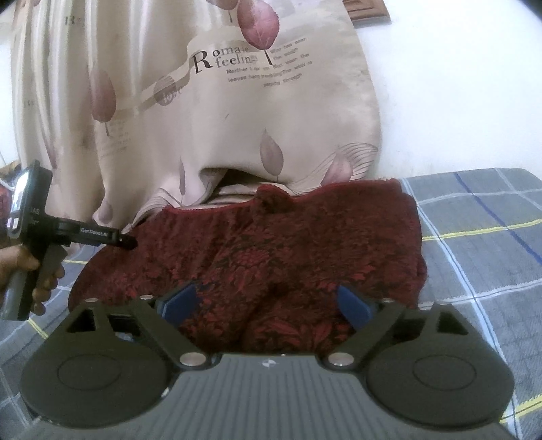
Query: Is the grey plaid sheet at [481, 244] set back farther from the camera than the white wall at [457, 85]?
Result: no
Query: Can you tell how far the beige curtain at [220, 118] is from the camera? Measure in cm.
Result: 40.4
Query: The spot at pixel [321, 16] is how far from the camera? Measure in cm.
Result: 32.8
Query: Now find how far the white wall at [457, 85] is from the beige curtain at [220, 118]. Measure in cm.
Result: 44.7
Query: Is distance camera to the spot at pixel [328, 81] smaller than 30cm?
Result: no
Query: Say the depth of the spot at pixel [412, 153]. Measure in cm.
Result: 39.8
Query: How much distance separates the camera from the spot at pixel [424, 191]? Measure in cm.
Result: 34.4
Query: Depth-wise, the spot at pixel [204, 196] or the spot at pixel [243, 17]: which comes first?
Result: spot at pixel [243, 17]
